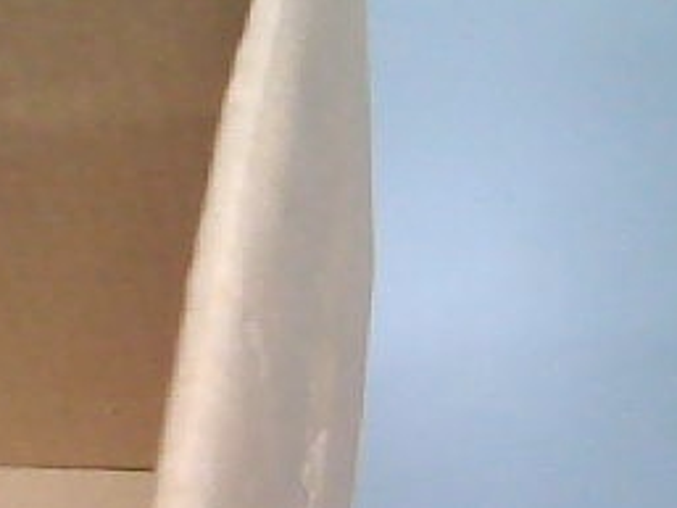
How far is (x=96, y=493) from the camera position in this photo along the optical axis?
0.35m

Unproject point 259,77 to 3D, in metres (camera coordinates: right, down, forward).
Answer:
(-0.009, -0.019, 0.142)

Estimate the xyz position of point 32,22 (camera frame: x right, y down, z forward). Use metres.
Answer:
(-0.057, -0.043, 0.241)

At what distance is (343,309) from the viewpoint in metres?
0.21

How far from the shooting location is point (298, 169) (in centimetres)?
15.1

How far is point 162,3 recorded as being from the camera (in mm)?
235

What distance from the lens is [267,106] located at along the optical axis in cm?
14.1

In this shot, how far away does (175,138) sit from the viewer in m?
0.26

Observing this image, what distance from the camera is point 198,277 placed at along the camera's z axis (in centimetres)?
12.1

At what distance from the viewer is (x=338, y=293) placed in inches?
7.72

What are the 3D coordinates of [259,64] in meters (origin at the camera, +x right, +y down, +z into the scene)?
(-0.009, -0.021, 0.143)

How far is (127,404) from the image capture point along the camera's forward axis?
0.33 meters
